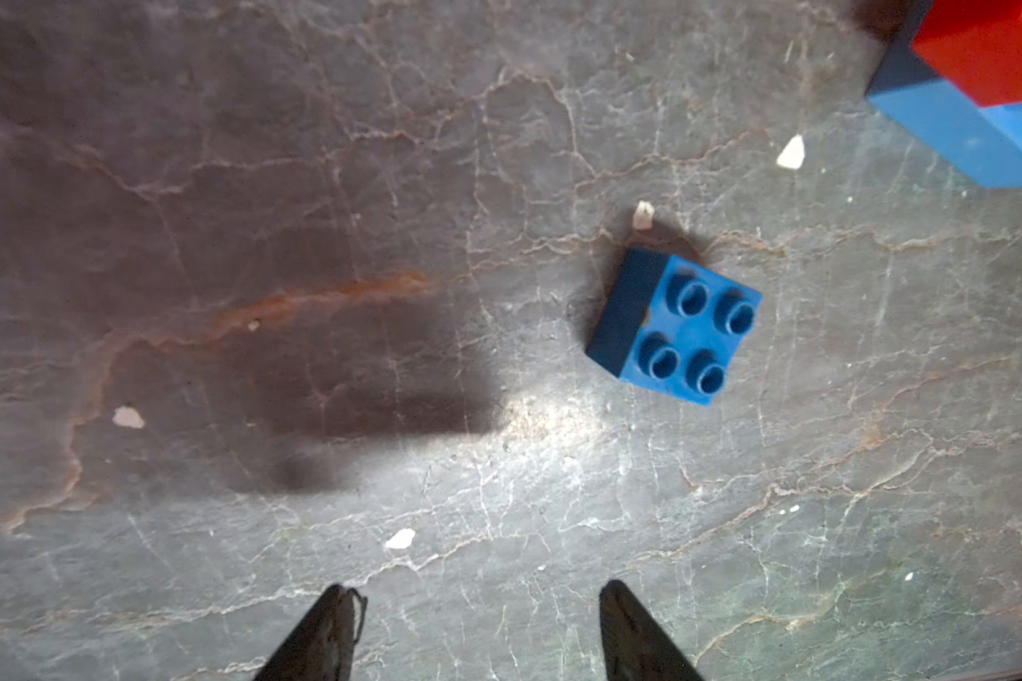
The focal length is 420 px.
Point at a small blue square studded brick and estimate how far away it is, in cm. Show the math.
Pixel: (679, 328)
Edge pixels: (608, 300), (735, 353)
Apparent size = √((735 − 608)² + (353 − 300)²) = 138 px
Actual size ≈ 3.6 cm
Depth = focal length × actual size ÷ apparent size = 420 × 3.6 ÷ 138 = 11.0 cm
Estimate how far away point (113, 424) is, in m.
0.103
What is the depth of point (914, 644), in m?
0.230
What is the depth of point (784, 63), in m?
0.111
